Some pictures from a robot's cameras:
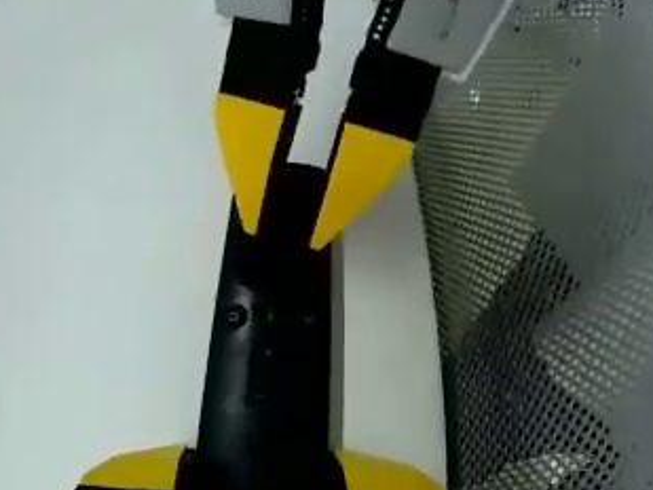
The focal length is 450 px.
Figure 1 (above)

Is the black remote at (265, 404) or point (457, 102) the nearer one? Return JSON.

{"estimate": "black remote at (265, 404)"}

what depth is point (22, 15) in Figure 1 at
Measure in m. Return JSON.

{"estimate_m": 0.271}

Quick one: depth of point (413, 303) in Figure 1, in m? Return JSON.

{"estimate_m": 0.163}

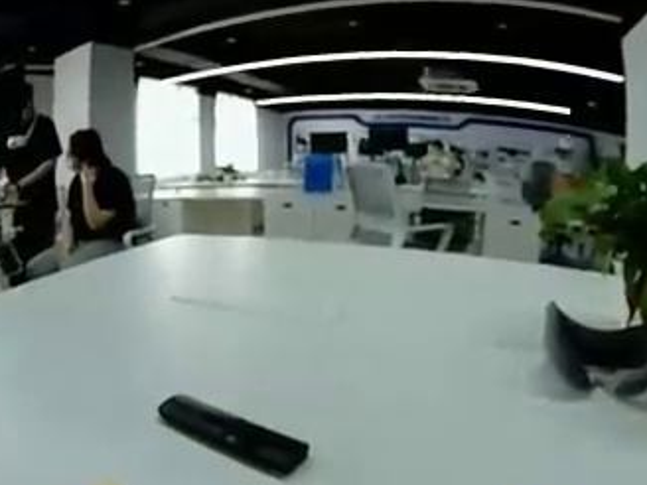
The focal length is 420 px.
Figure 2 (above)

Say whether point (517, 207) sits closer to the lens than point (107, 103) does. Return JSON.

{"estimate": true}

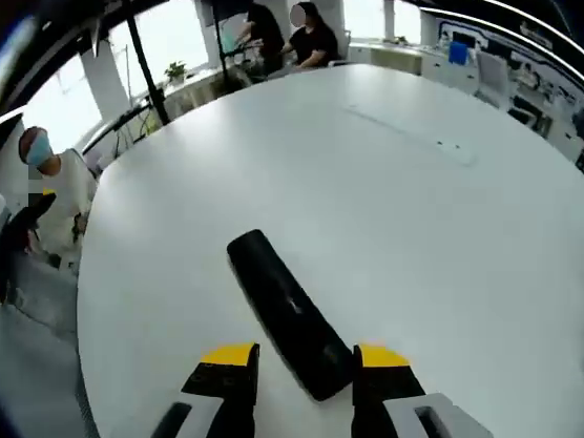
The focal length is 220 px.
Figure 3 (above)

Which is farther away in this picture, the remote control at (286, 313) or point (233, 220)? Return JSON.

{"estimate": "point (233, 220)"}

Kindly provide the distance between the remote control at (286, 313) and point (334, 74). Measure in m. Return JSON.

{"estimate_m": 0.839}

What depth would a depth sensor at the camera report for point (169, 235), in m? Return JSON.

{"estimate_m": 0.242}

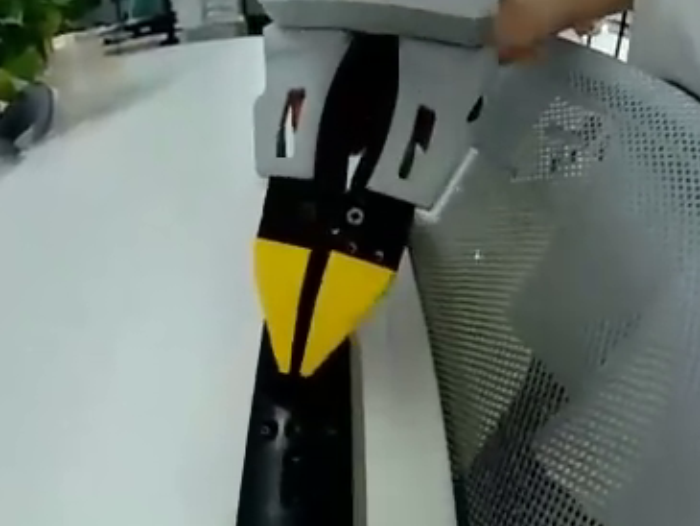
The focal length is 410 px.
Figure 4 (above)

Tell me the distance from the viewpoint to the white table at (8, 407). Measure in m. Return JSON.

{"estimate_m": 0.135}

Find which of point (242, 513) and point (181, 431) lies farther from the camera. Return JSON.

{"estimate": "point (181, 431)"}

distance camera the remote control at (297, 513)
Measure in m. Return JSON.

{"estimate_m": 0.112}

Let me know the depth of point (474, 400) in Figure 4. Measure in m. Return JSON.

{"estimate_m": 0.178}

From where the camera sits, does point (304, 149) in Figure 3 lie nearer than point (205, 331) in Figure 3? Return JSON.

{"estimate": false}

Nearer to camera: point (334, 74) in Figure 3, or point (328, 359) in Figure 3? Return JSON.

{"estimate": "point (328, 359) in Figure 3"}

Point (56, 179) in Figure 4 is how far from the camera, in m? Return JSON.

{"estimate_m": 0.331}

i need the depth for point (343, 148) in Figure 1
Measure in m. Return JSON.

{"estimate_m": 0.125}

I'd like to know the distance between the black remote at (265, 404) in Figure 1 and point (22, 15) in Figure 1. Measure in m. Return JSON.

{"estimate_m": 0.362}

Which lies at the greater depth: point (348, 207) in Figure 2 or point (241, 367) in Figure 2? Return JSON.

{"estimate": "point (348, 207) in Figure 2"}

